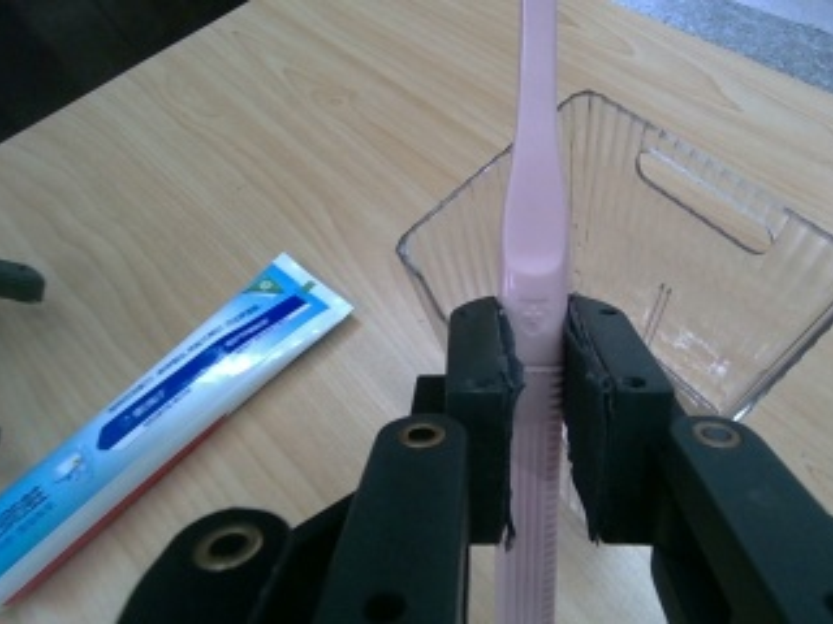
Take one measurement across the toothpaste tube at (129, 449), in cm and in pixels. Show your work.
Physical size ≈ 3.7 cm
Endpoints: (100, 414), (155, 480)
Size in pixels = √((155 - 100)² + (480 - 414)²) = 86 px
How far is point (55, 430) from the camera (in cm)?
28.1
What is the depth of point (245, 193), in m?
0.352
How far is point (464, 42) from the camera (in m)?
0.409
